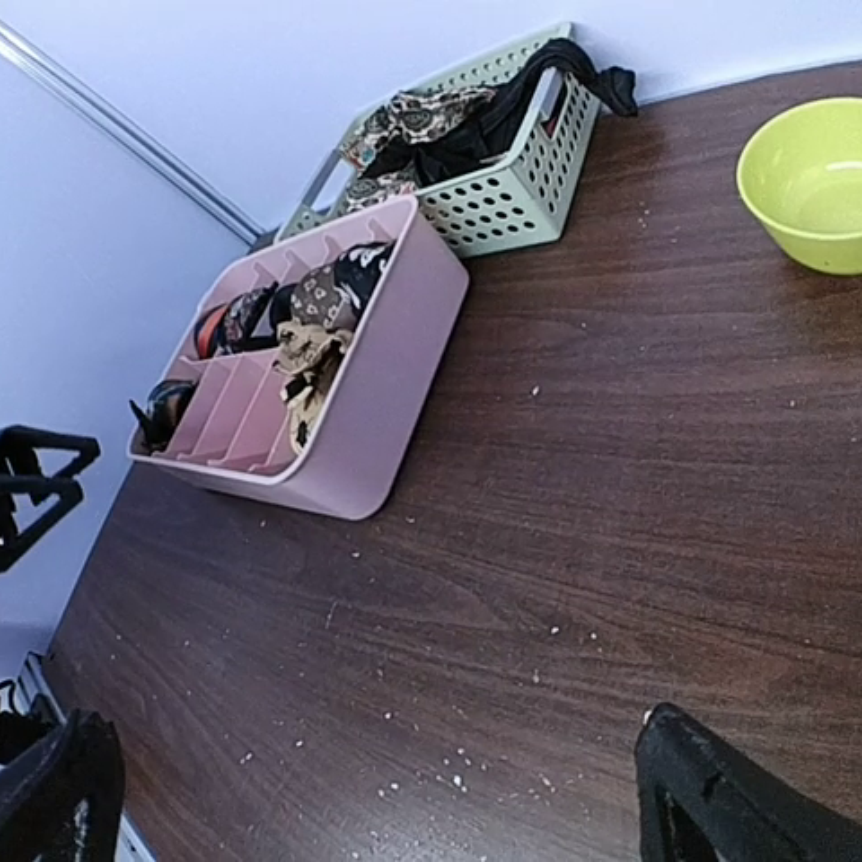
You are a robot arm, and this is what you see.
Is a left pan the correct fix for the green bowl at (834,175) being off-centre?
no
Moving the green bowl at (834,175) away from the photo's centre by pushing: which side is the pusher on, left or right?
left
